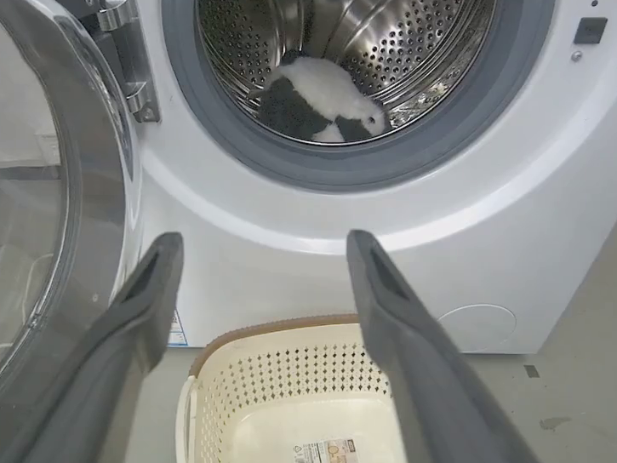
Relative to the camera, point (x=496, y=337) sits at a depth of 62.2 centimetres.
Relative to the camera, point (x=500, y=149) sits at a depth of 44.3 centimetres.
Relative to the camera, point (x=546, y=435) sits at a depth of 58.8 centimetres.
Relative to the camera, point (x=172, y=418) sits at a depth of 59.0 centimetres.
